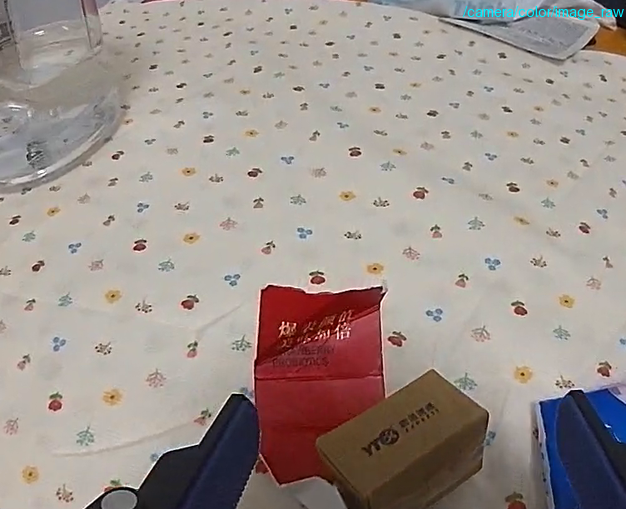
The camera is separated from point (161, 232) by 24.5 centimeters.
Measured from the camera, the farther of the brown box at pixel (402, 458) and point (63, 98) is point (63, 98).
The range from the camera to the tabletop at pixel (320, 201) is 25.8 centimeters.
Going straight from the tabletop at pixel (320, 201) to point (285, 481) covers 14.2 centimeters.
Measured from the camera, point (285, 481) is 16.1 centimeters away.
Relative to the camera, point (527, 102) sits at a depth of 33.0 centimeters.
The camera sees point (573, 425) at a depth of 9.4 centimeters.
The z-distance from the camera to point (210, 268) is 22.9 centimeters.
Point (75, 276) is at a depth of 22.7 centimeters.
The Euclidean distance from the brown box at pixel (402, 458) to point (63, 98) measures 25.9 centimeters.
